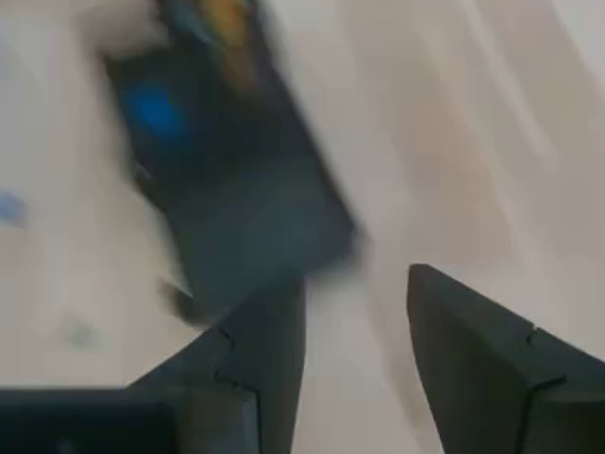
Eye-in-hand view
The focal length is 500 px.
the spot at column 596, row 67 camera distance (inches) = 12.5
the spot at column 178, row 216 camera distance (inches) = 12.6
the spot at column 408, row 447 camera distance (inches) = 10.4
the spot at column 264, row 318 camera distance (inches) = 3.0
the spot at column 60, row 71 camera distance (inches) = 14.4
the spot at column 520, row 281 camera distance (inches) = 11.2
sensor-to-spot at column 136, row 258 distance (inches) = 12.4
